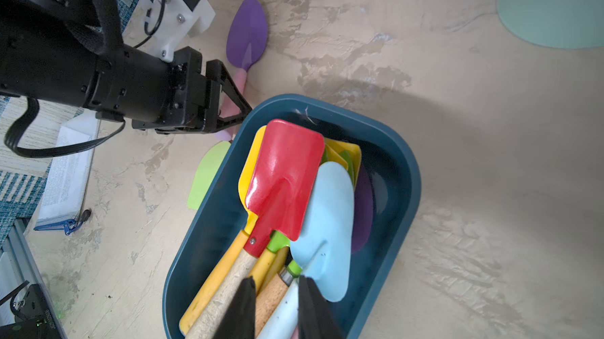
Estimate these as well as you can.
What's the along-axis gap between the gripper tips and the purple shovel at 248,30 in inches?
13.1
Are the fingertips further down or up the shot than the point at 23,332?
up
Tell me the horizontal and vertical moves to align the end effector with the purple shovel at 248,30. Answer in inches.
1.7 to the left and 4.0 up
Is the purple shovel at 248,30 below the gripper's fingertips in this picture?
no
